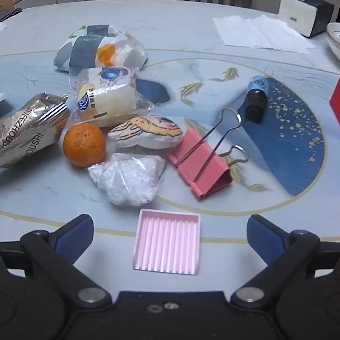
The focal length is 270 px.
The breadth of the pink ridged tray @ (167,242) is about 4.4cm.
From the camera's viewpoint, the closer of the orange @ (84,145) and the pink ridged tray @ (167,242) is the pink ridged tray.
